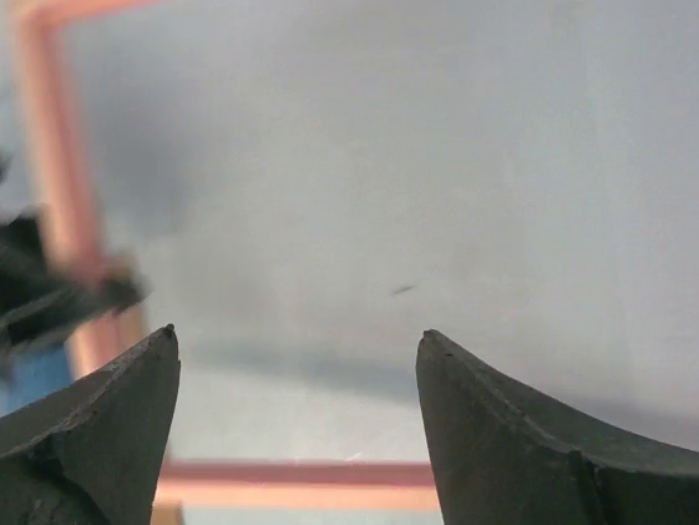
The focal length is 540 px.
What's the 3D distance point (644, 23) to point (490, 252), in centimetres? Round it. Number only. 14
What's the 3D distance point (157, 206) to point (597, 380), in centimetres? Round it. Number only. 34
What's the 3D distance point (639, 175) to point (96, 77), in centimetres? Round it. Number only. 40
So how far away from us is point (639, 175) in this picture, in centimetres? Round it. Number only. 30
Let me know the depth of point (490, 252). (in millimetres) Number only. 341
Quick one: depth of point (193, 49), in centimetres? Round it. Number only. 39
